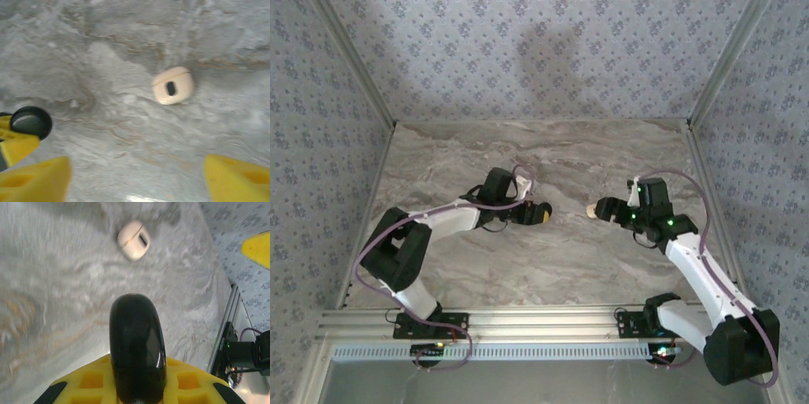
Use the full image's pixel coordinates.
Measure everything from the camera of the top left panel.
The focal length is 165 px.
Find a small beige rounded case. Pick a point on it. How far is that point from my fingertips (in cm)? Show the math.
Where the fingertips would meet: at (137, 163), depth ≈ 9.3 cm
Small beige rounded case: at (173, 85), depth ≈ 20.9 cm
Ahead = object depth - fingertip depth = 20.9 - 9.3 = 11.6 cm
Right of the fingertips ≈ 4.7 cm
Down from the fingertips ≈ -5.6 cm
Distance = √(ahead² + right² + down²) = √(11.6² + 4.7² + (-5.6)²) = 13.7 cm
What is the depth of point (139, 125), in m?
0.254
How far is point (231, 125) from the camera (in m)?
0.193
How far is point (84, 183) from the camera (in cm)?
29.7
